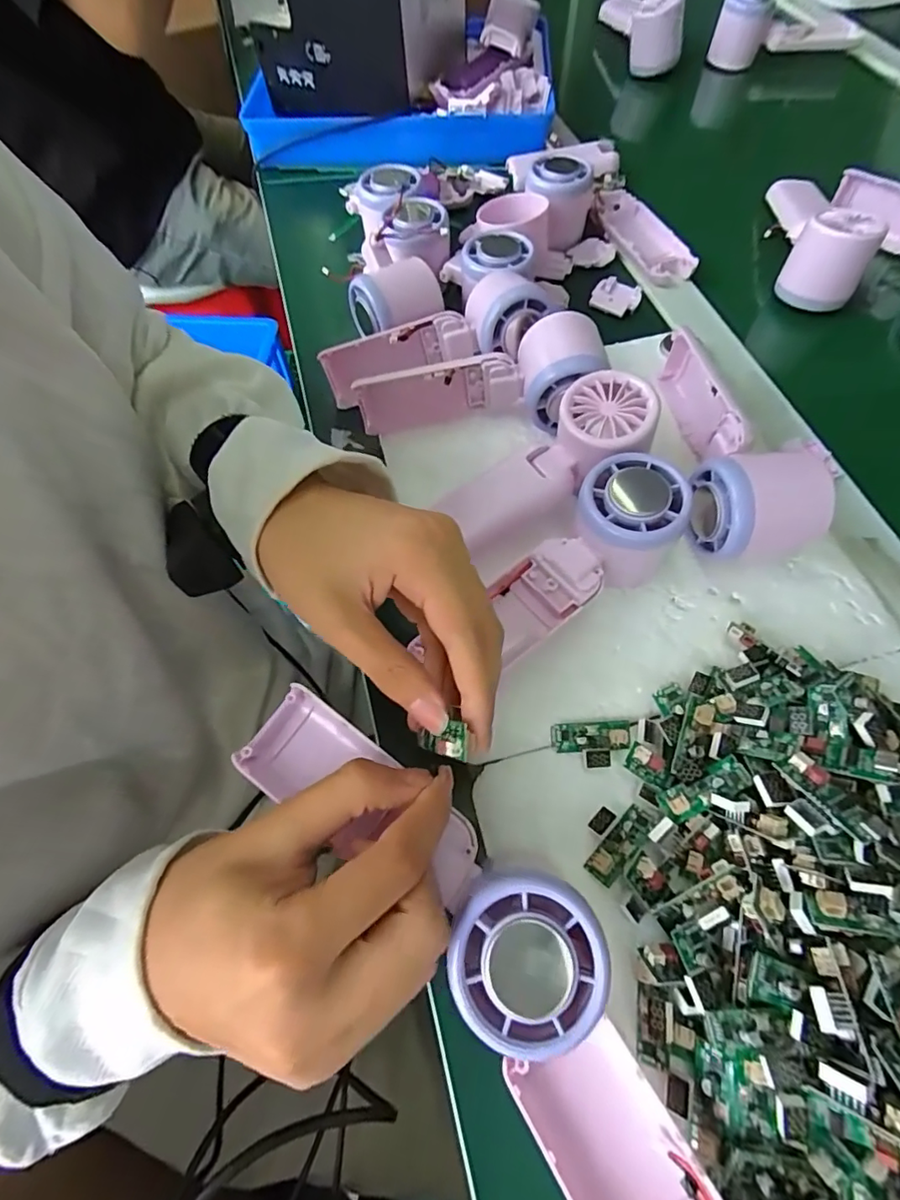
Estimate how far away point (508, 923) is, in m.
0.190
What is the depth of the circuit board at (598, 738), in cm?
26.2
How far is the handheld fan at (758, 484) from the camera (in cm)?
31.4
